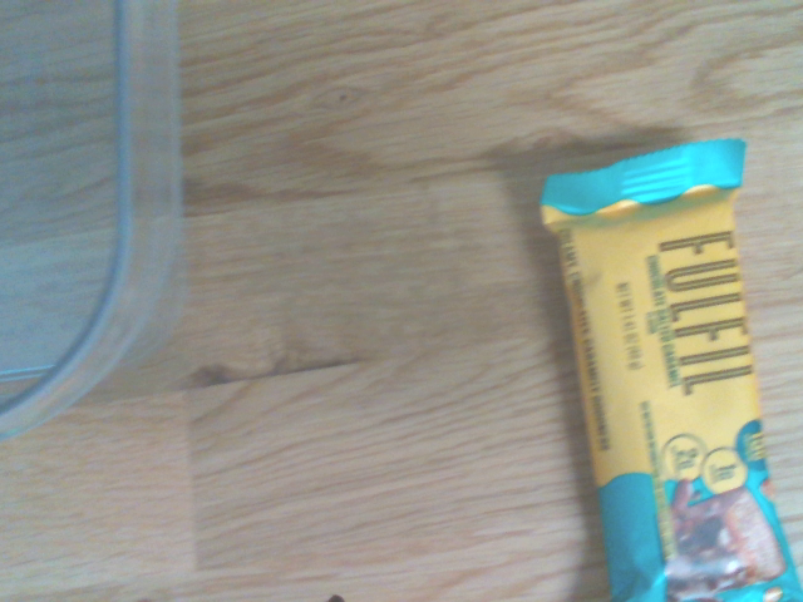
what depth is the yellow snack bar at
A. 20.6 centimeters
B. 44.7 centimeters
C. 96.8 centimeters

A

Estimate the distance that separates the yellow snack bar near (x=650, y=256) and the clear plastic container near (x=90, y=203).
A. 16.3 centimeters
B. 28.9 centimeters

A

